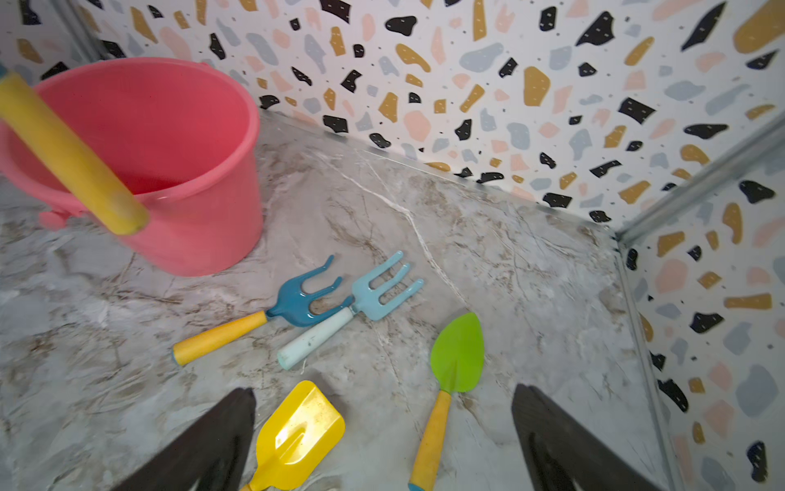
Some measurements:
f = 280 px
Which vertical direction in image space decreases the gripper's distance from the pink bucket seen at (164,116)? Up
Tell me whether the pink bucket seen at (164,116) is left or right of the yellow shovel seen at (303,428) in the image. Left
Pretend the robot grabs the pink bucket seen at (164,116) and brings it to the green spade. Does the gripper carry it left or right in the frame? Right
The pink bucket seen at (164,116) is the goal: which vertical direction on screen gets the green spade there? Up
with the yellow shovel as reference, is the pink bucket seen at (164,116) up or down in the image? Up
